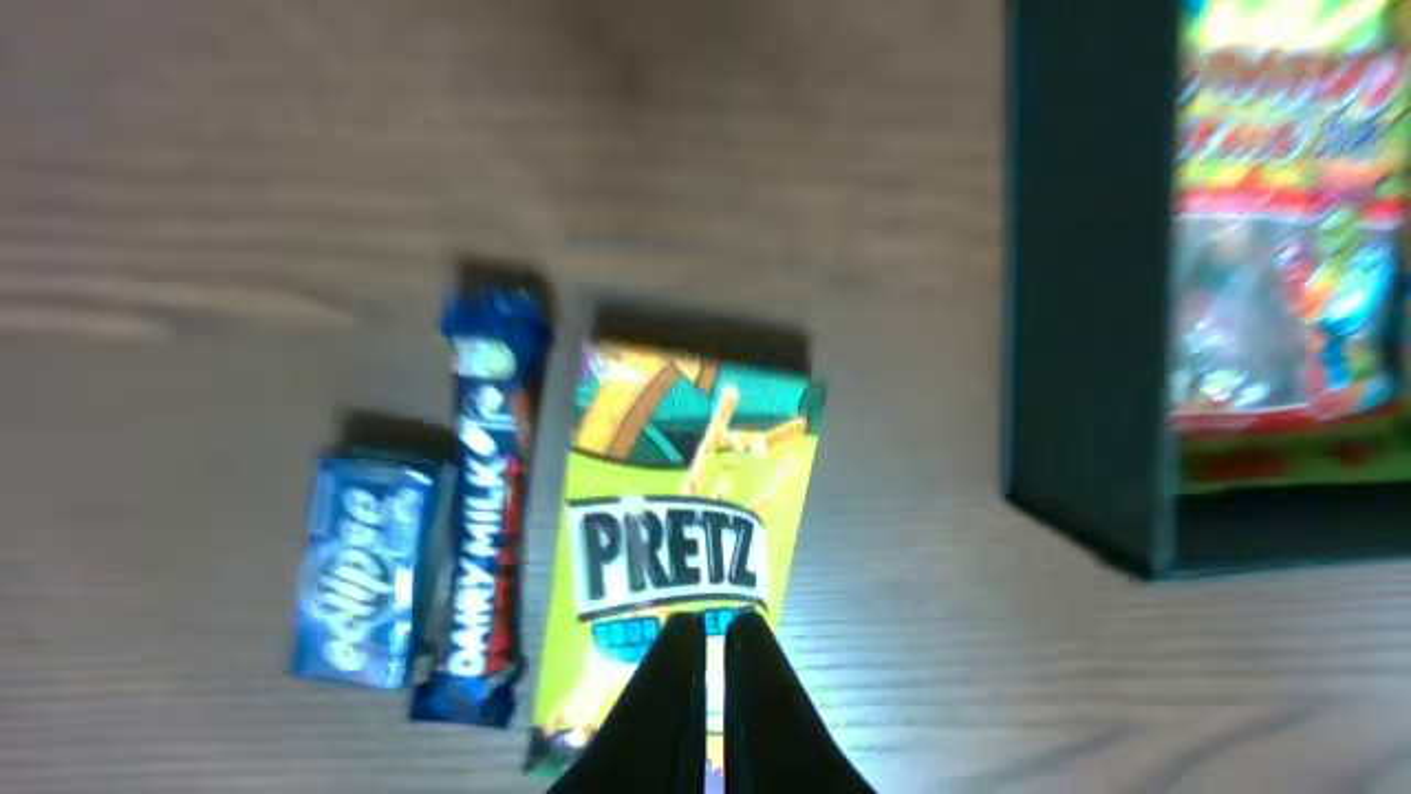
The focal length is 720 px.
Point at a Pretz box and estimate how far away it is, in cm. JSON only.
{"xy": [686, 486], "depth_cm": 22.7}
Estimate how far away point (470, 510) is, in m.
0.222
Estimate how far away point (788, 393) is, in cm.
22.8
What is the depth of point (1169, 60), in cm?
17.4
